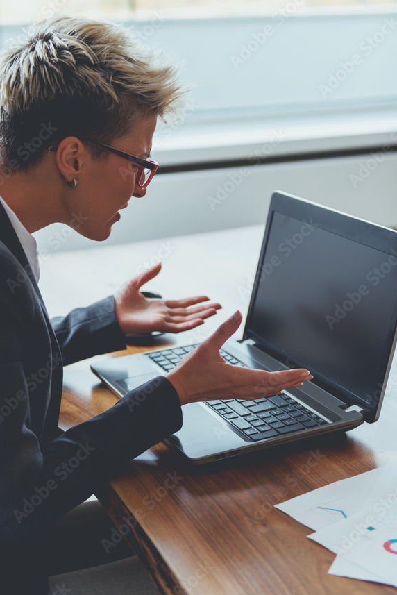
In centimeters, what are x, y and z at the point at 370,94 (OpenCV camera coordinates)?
(83, -99, 321)

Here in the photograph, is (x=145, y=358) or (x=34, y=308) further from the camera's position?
(x=145, y=358)

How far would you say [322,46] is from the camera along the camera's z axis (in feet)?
10.0

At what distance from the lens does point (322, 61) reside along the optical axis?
307 cm

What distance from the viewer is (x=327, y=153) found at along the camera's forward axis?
8.83 feet

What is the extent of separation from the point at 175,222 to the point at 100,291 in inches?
33.8

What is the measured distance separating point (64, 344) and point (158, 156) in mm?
1214

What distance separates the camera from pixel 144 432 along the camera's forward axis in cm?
91

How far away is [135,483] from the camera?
90 cm

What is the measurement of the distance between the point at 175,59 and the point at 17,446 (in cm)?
72

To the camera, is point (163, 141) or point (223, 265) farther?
point (163, 141)

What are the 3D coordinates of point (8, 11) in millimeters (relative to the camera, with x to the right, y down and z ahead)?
(-668, -1006, 2322)

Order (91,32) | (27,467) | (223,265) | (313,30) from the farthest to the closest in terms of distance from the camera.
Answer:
(313,30) > (223,265) > (91,32) > (27,467)

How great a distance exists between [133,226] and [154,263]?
578 mm

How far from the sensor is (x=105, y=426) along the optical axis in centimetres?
91

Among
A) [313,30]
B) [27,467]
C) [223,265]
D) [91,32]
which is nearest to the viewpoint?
[27,467]

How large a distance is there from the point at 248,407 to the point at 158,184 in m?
1.46

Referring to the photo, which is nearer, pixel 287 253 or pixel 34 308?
pixel 34 308

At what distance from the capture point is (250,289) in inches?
63.5

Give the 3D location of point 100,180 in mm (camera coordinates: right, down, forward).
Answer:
(-158, -190, 1074)

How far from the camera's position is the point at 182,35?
9.02 feet

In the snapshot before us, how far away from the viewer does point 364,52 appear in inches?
124

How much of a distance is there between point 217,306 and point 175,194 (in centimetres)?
112
